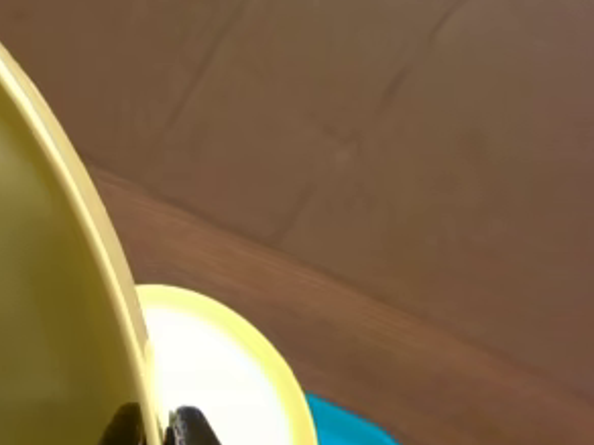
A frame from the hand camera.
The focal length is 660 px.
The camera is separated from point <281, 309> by 58 centimeters.
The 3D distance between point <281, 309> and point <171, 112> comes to 19 centimeters.
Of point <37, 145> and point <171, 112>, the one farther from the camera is point <171, 112>.
